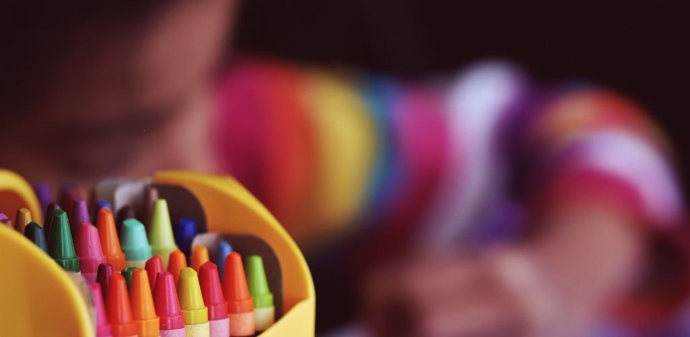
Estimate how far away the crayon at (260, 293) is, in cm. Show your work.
Endpoints: (254, 254), (266, 328)
True size ≈ 2.1 cm
Size in the image = √((266 - 254)² + (328 - 254)²) = 75 px
Focal length ≈ 2040 px
Depth = focal length · true size / size in the image = 2040 · 2.1 / 75 = 57.1 cm
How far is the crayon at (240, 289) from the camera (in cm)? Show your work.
Endpoints: (232, 251), (245, 336)
True size ≈ 2.3 cm
Size in the image = √((245 - 232)² + (336 - 251)²) = 86 px
Depth = focal length · true size / size in the image = 2040 · 2.3 / 86 = 54.6 cm
